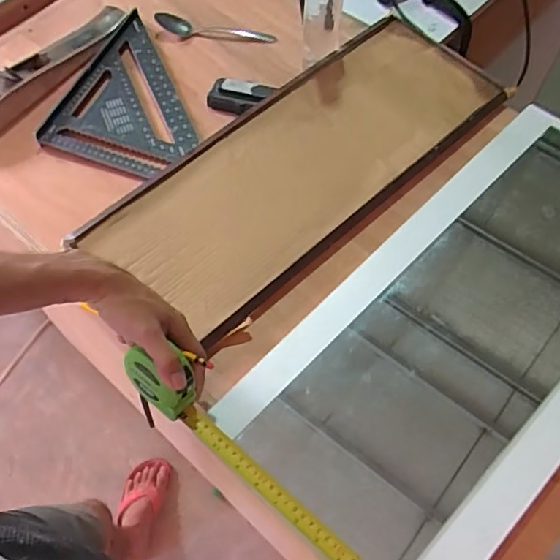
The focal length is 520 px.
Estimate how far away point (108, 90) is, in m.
0.774
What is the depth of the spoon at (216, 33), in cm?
83.8
